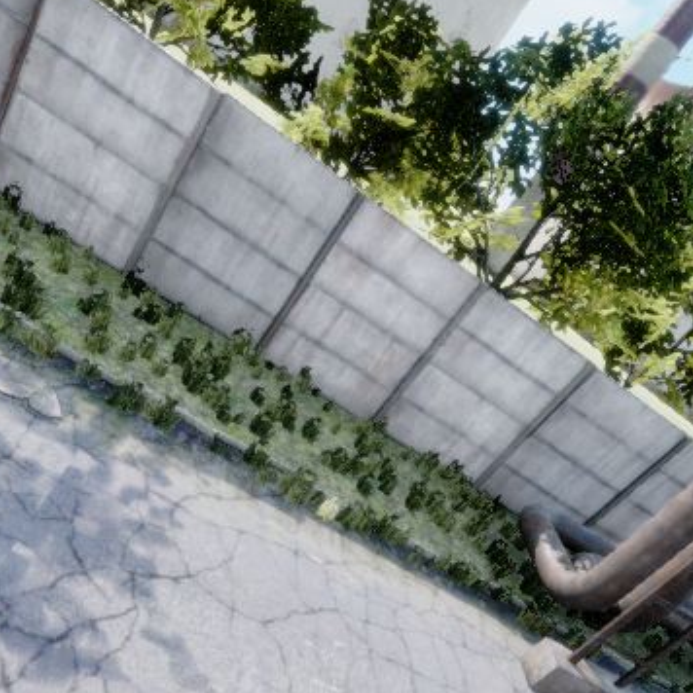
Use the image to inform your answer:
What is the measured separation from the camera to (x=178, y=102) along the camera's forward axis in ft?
36.0

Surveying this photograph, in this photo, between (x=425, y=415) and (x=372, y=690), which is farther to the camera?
(x=425, y=415)

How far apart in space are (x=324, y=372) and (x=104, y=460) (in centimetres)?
624

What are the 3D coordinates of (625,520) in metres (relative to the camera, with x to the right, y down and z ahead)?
(6.56, 4.17, 14.48)

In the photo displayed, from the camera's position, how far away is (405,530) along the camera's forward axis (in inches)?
413

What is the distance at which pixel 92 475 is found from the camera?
22.8 ft

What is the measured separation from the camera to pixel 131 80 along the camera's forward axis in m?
10.8

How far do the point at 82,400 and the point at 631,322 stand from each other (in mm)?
16007

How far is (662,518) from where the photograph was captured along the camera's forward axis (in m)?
8.85

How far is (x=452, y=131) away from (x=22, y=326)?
32.9 feet

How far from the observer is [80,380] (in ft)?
27.2

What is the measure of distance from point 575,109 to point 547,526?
9673 mm

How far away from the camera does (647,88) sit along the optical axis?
68.4 metres

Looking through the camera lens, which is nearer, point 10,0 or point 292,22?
point 10,0

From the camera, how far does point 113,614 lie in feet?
18.1

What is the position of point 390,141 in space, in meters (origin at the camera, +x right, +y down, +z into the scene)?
(0.84, -3.98, 13.37)

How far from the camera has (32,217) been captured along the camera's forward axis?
11.7 meters

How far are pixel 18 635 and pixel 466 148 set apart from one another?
13.6m

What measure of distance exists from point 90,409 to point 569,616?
31.3 feet

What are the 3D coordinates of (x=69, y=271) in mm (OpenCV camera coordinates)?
(-4709, -1197, 10683)

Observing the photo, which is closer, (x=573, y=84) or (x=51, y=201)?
(x=51, y=201)

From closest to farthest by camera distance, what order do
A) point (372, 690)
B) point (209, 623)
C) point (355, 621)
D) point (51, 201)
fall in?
point (209, 623)
point (372, 690)
point (355, 621)
point (51, 201)

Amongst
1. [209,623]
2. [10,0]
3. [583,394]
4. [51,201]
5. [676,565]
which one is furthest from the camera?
[583,394]
